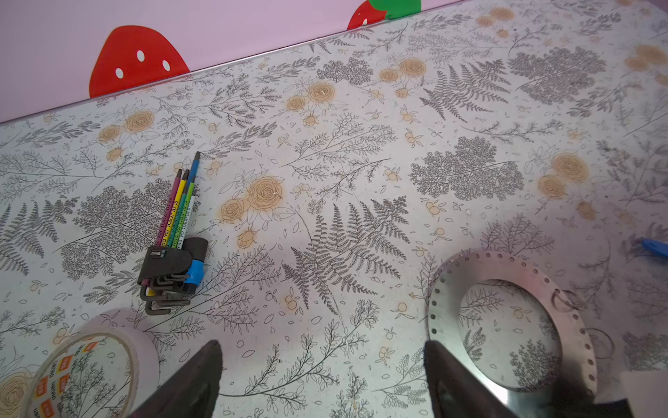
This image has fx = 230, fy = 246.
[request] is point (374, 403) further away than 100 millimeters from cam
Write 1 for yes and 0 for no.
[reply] 1
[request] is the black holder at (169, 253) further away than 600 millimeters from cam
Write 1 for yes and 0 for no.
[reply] 0
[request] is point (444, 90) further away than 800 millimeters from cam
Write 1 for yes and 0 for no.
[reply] 0
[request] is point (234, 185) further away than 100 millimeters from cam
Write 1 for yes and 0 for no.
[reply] 1
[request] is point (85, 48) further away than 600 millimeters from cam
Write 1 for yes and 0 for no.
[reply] 0
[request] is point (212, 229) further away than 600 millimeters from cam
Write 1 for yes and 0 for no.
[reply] 0
